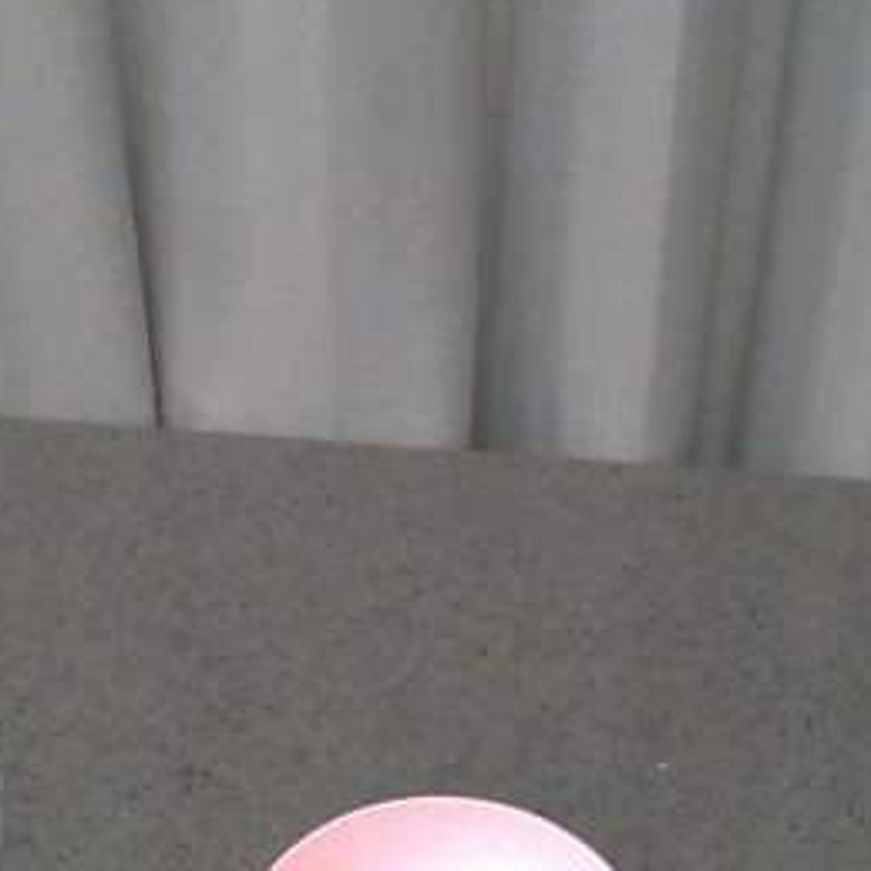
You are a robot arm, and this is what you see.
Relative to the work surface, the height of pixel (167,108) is 17.4 cm.
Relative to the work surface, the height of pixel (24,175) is 14.5 cm.
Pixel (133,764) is 0.0 cm above the work surface.
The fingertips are 29.5 cm off the work surface.
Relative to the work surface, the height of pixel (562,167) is 14.9 cm.
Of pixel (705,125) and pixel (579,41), pixel (705,125) is lower.
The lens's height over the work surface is 36.6 cm.
